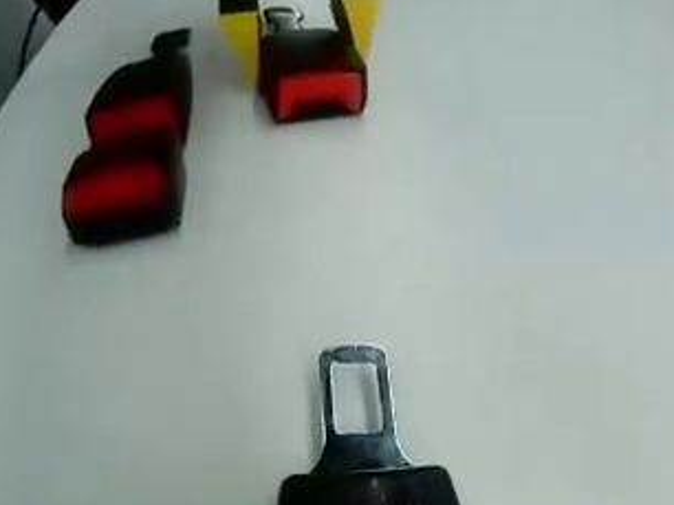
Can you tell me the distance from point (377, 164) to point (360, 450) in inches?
5.96

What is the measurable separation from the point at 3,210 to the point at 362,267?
20.2 centimetres

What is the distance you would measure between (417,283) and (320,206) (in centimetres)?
5.9

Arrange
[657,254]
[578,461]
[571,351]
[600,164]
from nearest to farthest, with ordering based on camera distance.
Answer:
[578,461]
[571,351]
[657,254]
[600,164]

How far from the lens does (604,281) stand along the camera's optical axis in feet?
0.66

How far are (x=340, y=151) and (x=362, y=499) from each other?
0.591 ft

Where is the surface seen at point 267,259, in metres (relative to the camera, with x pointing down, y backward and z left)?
(0.002, -0.197, 0.029)

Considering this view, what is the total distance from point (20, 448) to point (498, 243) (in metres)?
0.22

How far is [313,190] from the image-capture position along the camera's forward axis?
22.5 centimetres

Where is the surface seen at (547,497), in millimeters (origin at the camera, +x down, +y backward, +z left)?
(83, -136, -74)

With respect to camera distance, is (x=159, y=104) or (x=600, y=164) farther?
(x=600, y=164)

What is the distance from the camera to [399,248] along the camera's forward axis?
204 millimetres

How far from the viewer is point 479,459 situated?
0.14m

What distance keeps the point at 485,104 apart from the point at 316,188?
0.14 meters

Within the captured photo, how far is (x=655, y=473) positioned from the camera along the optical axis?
0.462 ft

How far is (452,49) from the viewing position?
1.129ft

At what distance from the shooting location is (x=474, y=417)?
155 millimetres

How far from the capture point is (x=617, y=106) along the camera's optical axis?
32.7 centimetres

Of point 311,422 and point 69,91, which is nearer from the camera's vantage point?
point 311,422

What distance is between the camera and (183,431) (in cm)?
14.7

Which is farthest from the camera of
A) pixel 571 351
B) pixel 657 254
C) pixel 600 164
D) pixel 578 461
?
pixel 600 164

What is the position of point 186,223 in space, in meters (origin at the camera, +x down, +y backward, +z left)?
(-0.015, -0.208, 0.069)

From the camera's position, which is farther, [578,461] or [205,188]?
[205,188]
